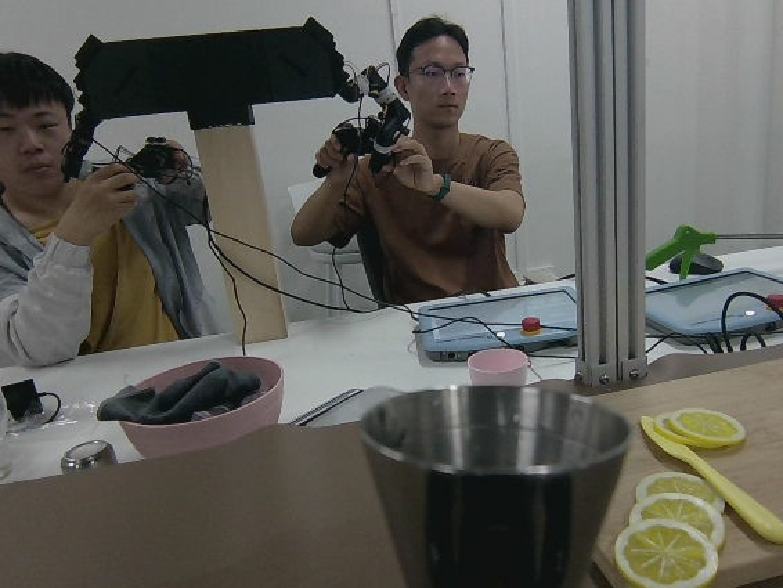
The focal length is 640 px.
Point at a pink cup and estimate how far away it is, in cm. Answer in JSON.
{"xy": [498, 365], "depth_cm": 82.6}
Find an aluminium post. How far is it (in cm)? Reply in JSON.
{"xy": [610, 175], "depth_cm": 58.9}
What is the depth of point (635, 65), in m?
0.568
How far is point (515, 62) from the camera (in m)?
2.466
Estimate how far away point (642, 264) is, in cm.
62.2
